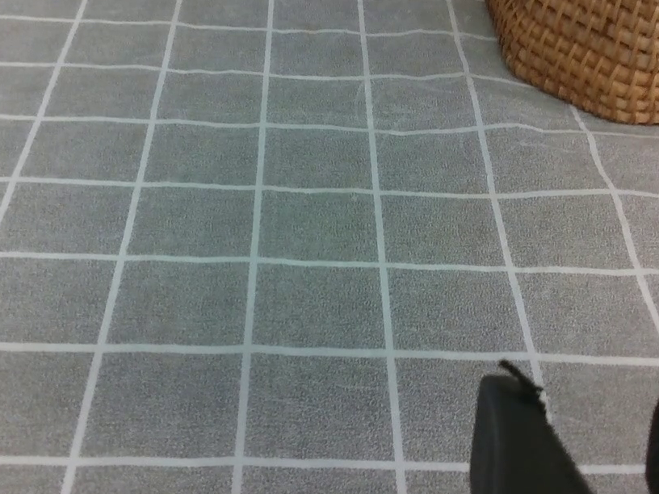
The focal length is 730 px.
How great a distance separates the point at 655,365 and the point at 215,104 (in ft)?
0.68

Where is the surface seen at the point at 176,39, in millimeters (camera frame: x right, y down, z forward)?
(-76, -104, 363)

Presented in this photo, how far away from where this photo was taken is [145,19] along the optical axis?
0.37 meters

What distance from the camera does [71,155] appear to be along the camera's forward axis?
298 millimetres

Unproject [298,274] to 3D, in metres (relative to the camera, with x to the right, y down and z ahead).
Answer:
(-0.011, 0.010, 0.264)

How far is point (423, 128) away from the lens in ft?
1.07

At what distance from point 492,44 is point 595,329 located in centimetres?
18.0

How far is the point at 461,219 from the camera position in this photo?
289mm

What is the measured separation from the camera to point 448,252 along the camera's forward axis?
10.89 inches

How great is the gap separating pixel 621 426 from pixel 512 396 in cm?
14.6

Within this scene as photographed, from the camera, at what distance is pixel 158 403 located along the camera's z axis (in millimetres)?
224

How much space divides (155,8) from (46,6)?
55 mm

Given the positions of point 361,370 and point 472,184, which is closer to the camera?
point 361,370

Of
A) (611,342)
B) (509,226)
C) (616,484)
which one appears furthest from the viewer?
(509,226)

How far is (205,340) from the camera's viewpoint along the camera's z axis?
24.1 cm

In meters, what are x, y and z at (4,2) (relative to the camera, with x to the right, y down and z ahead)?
(-0.168, -0.127, 0.374)

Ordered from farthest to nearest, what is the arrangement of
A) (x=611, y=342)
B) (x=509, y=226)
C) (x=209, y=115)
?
(x=209, y=115), (x=509, y=226), (x=611, y=342)

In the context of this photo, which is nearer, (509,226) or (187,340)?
(187,340)

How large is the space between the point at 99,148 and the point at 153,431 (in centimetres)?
13.6

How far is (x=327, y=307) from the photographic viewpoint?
10.01 inches

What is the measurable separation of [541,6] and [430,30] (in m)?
0.07

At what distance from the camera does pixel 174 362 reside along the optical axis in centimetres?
23.5

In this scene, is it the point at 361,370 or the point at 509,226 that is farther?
the point at 509,226
